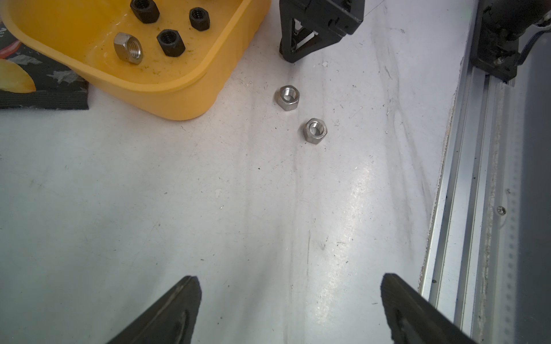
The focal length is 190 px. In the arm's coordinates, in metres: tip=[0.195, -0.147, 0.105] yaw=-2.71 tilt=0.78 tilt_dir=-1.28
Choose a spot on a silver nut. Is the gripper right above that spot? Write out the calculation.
Silver nut: pixel (129, 48)
Going straight down, the gripper lands at: (268, 259)
Error right in the picture ≈ -0.148 m
Error up in the picture ≈ 0.191 m
Picture right, in the arm's axes = (cos(yaw), sin(yaw)) = (cos(-2.71), sin(-2.71)) = (-0.908, -0.418)
Picture up, in the arm's axes = (-sin(yaw), cos(yaw)) = (0.418, -0.908)
Move = error right · picture right + error up · picture up = -0.148 · (-0.908, -0.418) + 0.191 · (0.418, -0.908) = (0.214, -0.112) m
Target = tip + move = (0.195, -0.147) + (0.214, -0.112) = (0.409, -0.259) m
Distance to move = √(0.214² + (-0.112)²) = 0.242 m
Lined up (within 0.02 m)? 0.242 ≥ 0.02, so no
